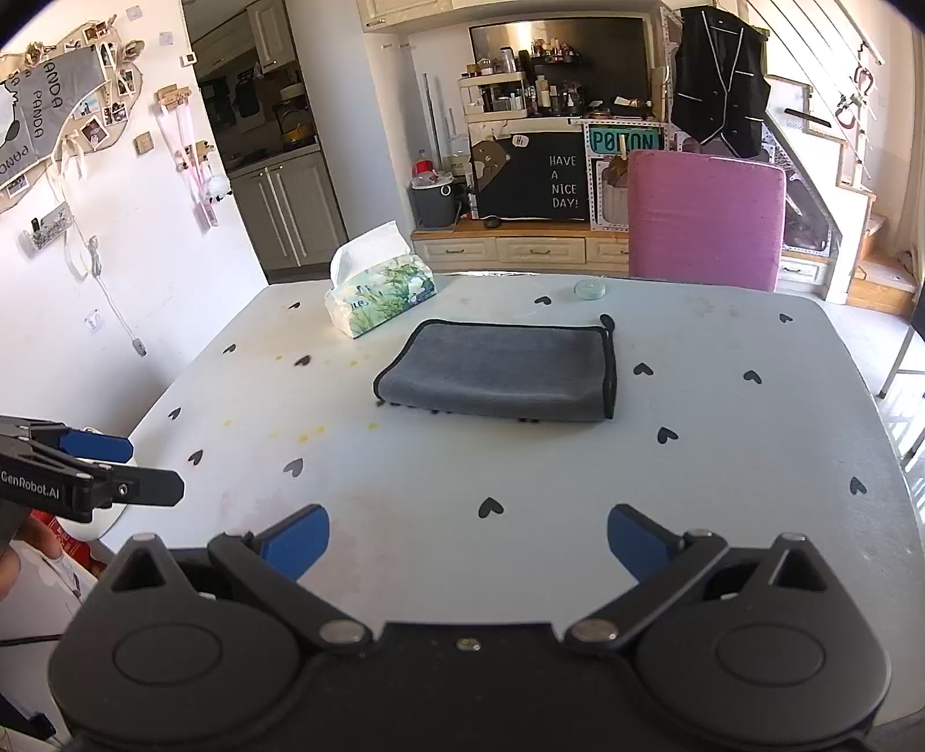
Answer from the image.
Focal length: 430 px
**Question:** Give an estimate of the overall length of the tissue pack near column 383, row 291. No need to be exact. Don't use digits.
**Answer:** Eighteen centimetres.

**Question:** Do you think the grey towel near column 477, row 369 or the pink cushion near column 705, row 217 is closer to the camera?
**Answer:** The grey towel.

**Question:** From where this photo was taken, how far away is the tissue pack near column 383, row 291? No need to be exact. Don't use digits.
**Answer:** Sixty-seven centimetres.

